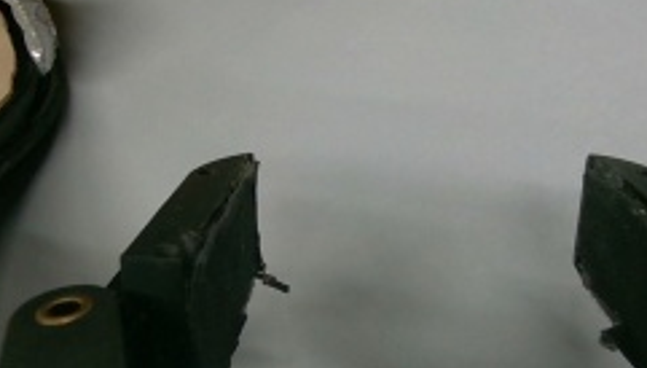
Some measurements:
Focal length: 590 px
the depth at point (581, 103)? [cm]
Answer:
Depth: 14.0 centimeters.
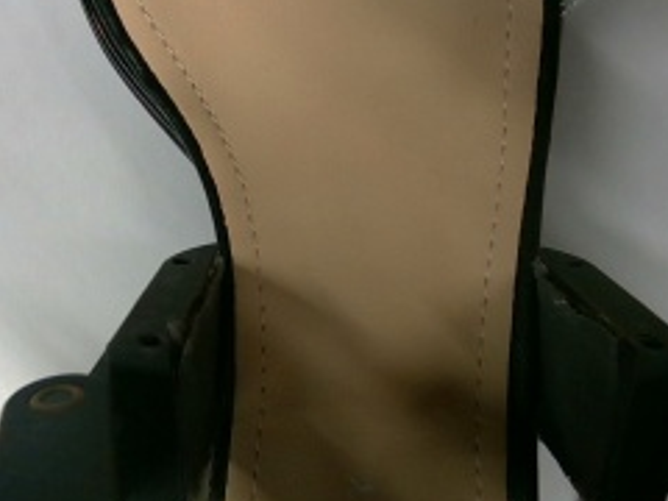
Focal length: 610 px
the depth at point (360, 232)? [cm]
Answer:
Depth: 8.9 centimeters.
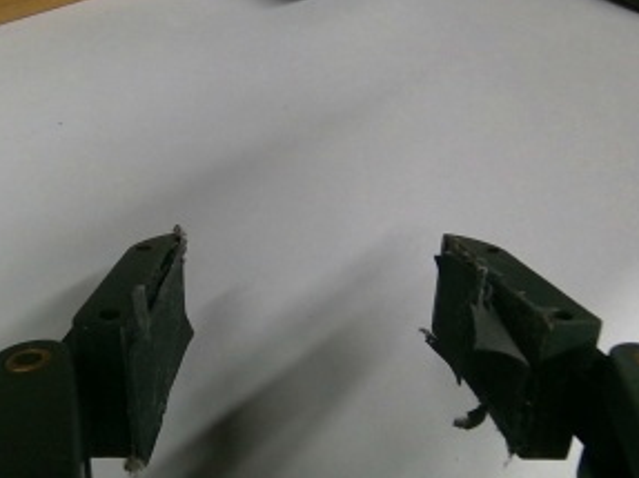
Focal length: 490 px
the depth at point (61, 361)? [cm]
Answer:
Depth: 6.1 centimeters.
